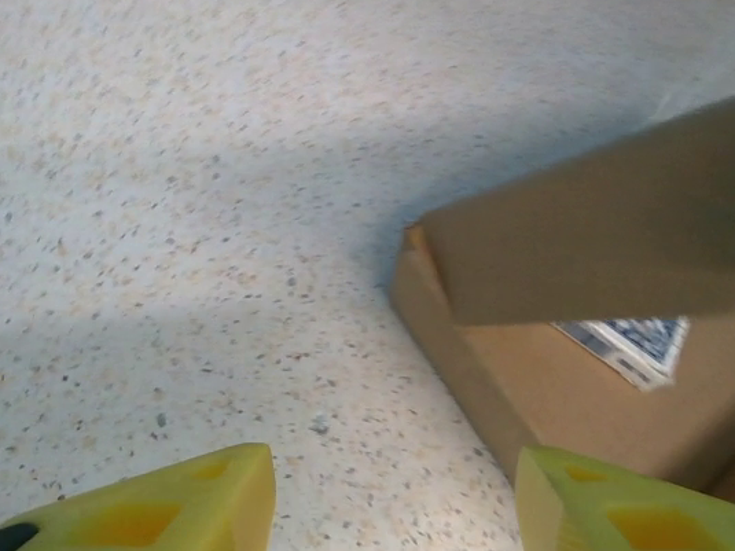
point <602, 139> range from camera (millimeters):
386
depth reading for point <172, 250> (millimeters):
256
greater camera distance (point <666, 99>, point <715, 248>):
point <666, 99>
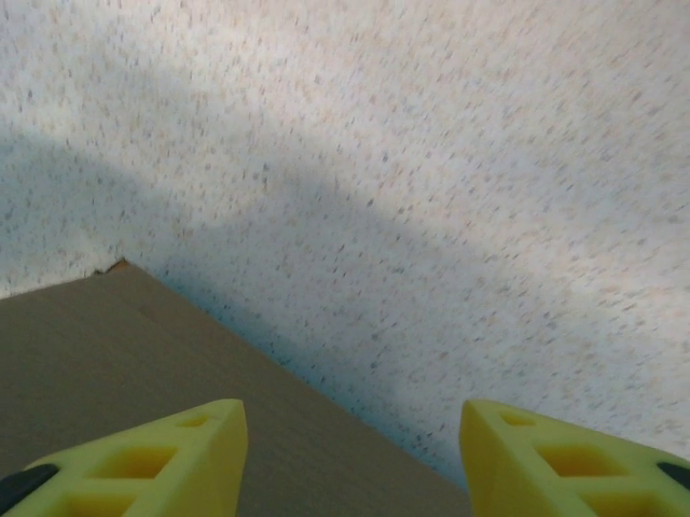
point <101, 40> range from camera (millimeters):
288
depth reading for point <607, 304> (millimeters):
264
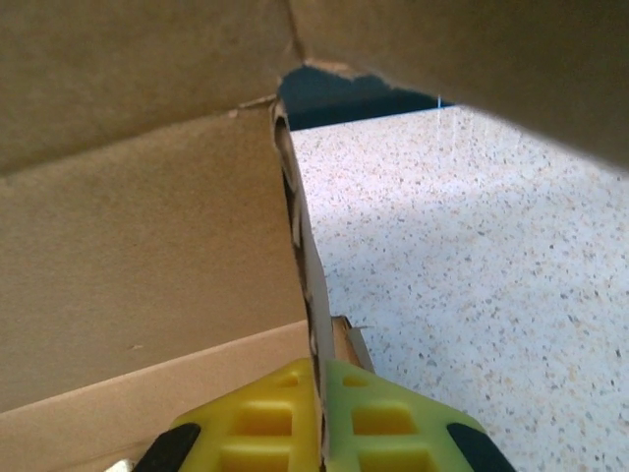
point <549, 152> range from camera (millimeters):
318
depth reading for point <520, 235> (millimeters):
264
